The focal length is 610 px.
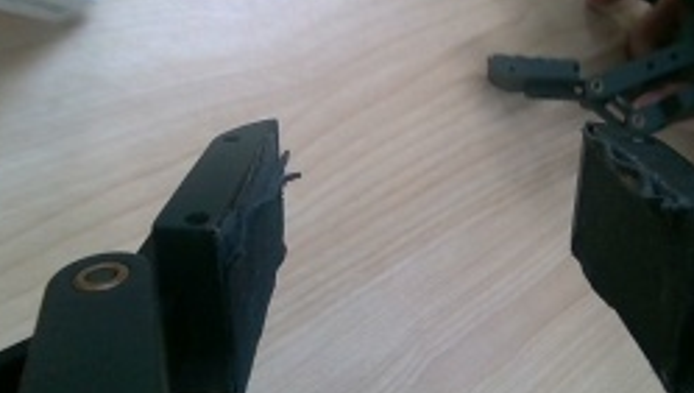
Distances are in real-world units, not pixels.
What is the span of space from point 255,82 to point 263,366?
4.11 inches

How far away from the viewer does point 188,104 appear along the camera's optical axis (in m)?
0.215

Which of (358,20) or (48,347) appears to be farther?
(358,20)

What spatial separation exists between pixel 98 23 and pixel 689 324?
195 mm

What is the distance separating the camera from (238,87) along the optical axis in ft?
0.735

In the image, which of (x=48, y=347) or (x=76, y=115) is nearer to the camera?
(x=48, y=347)

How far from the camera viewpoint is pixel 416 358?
0.828 ft

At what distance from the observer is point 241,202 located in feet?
0.267

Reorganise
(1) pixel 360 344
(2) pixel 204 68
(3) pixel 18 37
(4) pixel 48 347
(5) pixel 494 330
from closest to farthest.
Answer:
(4) pixel 48 347
(3) pixel 18 37
(2) pixel 204 68
(1) pixel 360 344
(5) pixel 494 330

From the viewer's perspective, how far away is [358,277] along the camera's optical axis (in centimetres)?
24.2

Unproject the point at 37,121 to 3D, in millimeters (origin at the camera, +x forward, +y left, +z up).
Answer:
(193, 98, 24)

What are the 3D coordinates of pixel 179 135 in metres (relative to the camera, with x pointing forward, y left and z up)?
(0.213, 0.059, 0.022)

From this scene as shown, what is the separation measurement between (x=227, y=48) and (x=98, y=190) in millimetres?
68

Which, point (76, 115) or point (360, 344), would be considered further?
point (360, 344)

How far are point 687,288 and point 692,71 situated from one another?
217 millimetres

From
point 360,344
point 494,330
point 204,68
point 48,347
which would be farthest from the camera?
point 494,330

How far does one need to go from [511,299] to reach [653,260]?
204mm

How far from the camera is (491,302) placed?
0.272 meters

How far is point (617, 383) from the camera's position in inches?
12.02

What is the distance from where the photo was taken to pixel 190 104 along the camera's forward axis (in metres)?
0.216

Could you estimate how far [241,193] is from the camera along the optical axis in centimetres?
8.3

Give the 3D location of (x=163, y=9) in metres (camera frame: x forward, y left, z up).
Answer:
(0.213, 0.065, 0.067)

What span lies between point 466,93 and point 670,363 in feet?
0.685
